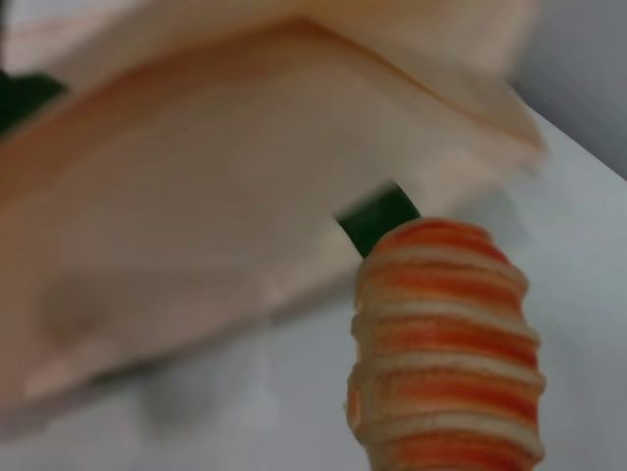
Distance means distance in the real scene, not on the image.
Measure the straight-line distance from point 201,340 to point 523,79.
approx 31.2 cm
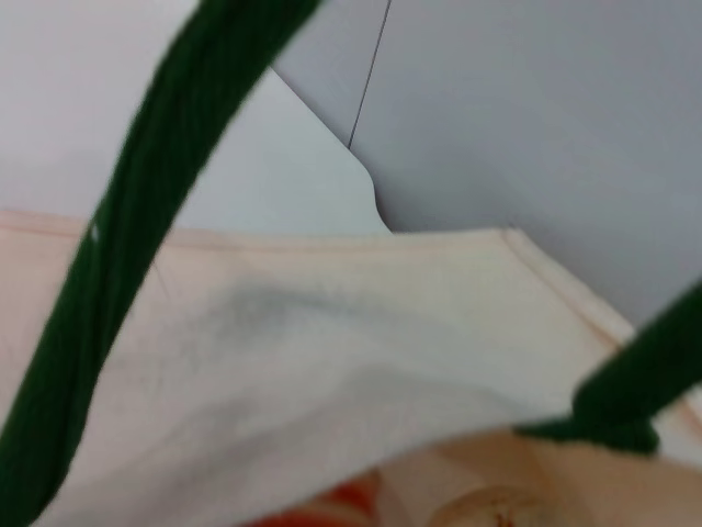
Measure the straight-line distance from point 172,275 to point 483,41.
approx 22.1 cm
